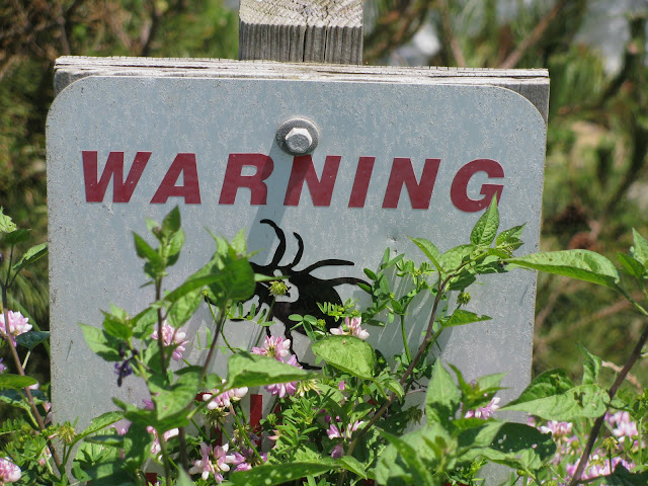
distance the green leaf seen at (572, 265) and the metal bolt seen at (298, 136)
Use centimetres. Number only.
19.7
To grasp the metal bolt seen at (298, 136), what opening width is needed (centimetres)? Number only.
2.7
I'd like the real length of the green leaf seen at (572, 265), please. Use centimetres. Number only.
6.1
